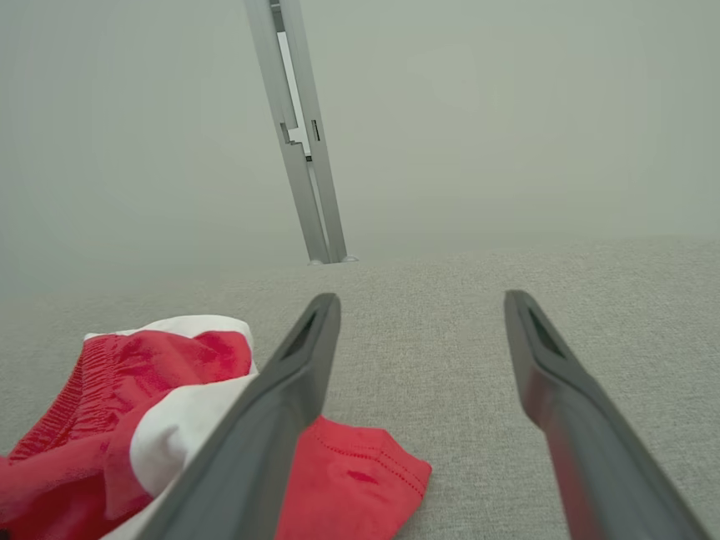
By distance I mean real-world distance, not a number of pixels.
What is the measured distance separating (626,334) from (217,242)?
0.733 m

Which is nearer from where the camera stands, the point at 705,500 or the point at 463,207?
the point at 705,500

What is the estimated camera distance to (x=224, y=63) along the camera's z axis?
691 millimetres

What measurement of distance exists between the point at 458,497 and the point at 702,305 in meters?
0.268

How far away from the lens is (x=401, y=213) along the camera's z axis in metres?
0.767

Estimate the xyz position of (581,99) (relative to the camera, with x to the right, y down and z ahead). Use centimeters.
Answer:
(36.6, -28.2, 63.8)

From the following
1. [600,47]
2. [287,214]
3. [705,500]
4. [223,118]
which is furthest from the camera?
[287,214]

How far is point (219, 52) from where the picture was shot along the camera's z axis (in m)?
0.685

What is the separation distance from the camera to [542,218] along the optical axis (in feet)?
2.408

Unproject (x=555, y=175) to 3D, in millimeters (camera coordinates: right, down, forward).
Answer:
(348, -168, 697)

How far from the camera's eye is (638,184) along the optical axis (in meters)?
0.683

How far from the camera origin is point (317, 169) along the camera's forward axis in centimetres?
75.1

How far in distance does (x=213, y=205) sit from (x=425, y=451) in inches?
26.95

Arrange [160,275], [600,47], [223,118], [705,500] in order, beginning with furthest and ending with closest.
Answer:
1. [160,275]
2. [223,118]
3. [600,47]
4. [705,500]

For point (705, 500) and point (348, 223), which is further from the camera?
point (348, 223)

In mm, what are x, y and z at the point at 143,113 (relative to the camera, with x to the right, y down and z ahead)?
(-370, -270, 743)

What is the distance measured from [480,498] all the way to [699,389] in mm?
163

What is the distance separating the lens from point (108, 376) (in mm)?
239

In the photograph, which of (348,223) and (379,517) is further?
(348,223)

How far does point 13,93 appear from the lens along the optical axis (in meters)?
0.754

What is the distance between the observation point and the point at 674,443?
209 millimetres

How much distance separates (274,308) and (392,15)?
1.641ft
